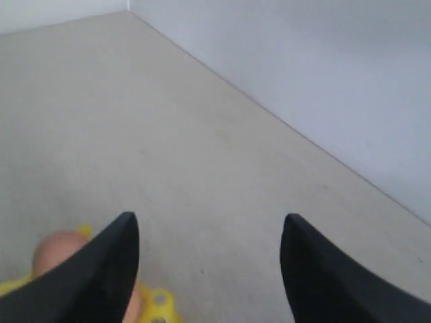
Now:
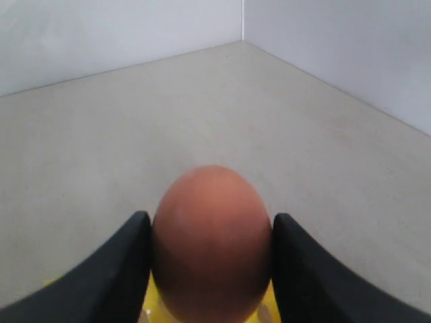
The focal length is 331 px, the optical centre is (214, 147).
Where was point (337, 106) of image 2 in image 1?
[221, 98]
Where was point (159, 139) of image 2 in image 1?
[17, 145]
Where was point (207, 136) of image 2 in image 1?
[80, 138]
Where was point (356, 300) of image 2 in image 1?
on the gripper
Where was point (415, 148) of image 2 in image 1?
[288, 146]
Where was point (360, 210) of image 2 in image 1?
[238, 221]
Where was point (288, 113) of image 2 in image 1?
[172, 106]
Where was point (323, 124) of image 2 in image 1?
[207, 120]
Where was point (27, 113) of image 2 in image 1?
out of view
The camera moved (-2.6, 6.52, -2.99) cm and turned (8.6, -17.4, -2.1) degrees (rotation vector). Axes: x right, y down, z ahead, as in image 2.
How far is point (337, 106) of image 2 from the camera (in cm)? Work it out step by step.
Same point in image 1: (221, 98)
Lens distortion: small
With the camera's turn undone = (221, 98) rotated by (-8.6, 17.4, 2.1) degrees = (326, 149)
Disparity in y = 149 - 106 = 43 px
Pixels from centre = 149 - 147 = 2 px
Depth = (focal length · move down - pixels from centre · move ahead) / disparity = (331 · 6.52 - 2 · (-2.99)) / 43 = (2158.12 - (-5.98)) / 43 = 2164.1 / 43 = 50.3 cm
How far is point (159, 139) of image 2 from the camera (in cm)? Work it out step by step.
Same point in image 1: (17, 145)
Lens distortion: small
With the camera's turn undone = (17, 145) rotated by (-8.6, 17.4, 2.1) degrees = (134, 188)
Disparity in y = 188 - 139 = 49 px
Pixels from centre = 188 - 147 = 41 px
Depth = (focal length · move down - pixels from centre · move ahead) / disparity = (331 · 6.52 - 41 · (-2.99)) / 49 = (2158.12 - (-122.59)) / 49 = 2280.71 / 49 = 46.5 cm
